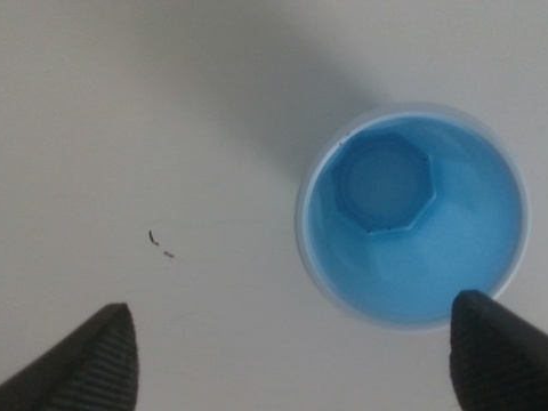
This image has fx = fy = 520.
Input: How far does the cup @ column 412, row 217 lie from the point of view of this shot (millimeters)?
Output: approximately 227 mm
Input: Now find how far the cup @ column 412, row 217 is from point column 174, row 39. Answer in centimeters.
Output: approximately 13 cm
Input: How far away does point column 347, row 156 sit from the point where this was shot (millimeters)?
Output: approximately 228 mm
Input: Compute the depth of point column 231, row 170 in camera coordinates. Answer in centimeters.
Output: approximately 24 cm
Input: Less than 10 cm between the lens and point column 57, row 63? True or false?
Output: false
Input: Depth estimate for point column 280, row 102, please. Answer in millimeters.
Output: approximately 234 mm
